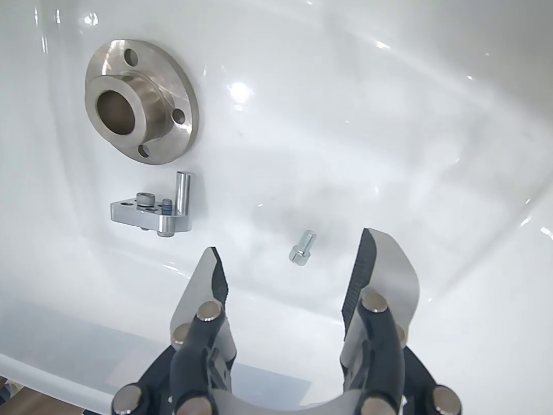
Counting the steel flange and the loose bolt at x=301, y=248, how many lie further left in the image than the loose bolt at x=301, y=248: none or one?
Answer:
one
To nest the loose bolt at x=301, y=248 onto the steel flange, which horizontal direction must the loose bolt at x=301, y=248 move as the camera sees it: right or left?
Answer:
left
